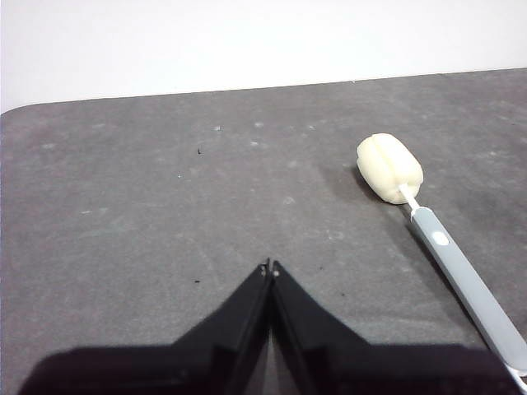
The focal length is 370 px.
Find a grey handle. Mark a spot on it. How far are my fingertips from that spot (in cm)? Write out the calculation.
Where the fingertips would meet: pixel (269, 273), depth ≈ 13.3 cm
Grey handle: pixel (500, 333), depth ≈ 23.7 cm
Forward = object depth - fingertip depth = 23.7 - 13.3 = 10.4 cm
Right of the fingertips ≈ 14.6 cm
Down from the fingertips ≈ 5.9 cm
Distance = sqrt(forward^2 + right^2 + down^2) = sqrt(10.4^2 + 14.6^2 + 5.9^2) = 18.9 cm
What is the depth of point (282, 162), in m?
0.472
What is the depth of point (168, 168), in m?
0.462
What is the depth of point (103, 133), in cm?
55.7
